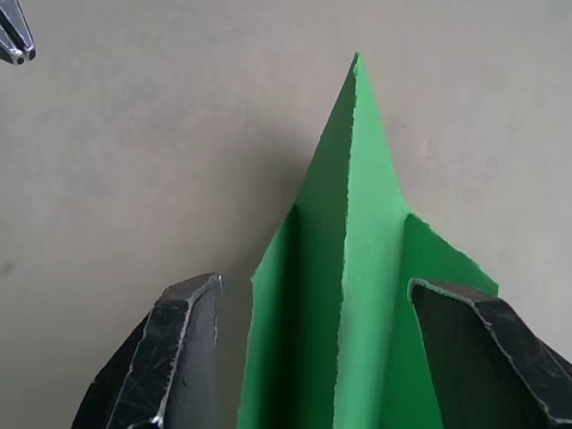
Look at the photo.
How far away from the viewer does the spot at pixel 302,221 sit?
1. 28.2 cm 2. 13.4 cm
2
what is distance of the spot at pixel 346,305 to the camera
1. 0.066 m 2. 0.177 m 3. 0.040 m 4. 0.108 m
4
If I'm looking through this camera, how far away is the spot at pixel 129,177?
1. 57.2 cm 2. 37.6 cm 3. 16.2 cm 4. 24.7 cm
3
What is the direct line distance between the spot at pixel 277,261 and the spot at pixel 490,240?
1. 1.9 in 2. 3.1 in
2
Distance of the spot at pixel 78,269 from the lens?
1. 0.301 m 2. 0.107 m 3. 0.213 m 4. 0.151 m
4
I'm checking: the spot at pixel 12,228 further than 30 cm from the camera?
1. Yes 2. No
2
